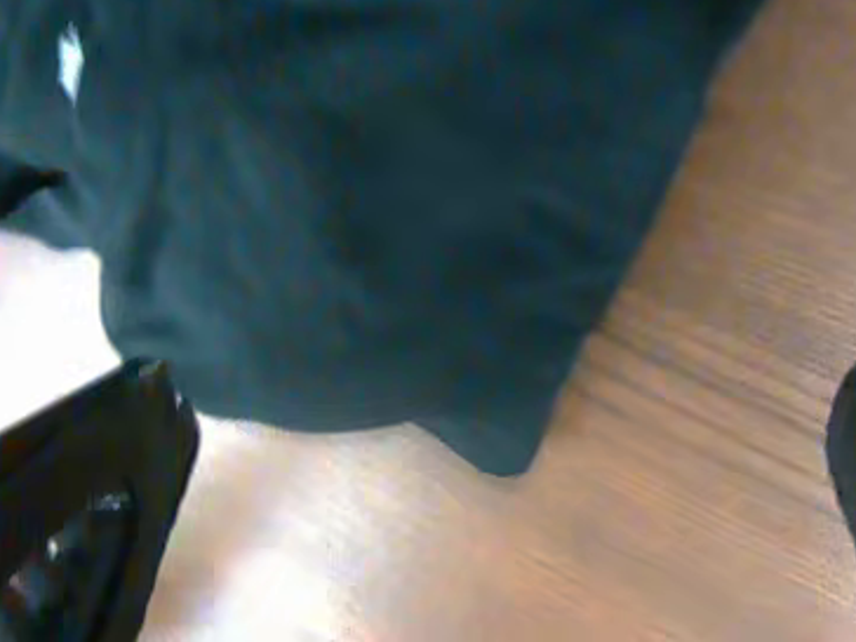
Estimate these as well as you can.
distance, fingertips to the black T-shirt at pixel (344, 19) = 0.117 m.
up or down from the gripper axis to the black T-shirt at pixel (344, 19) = Up.
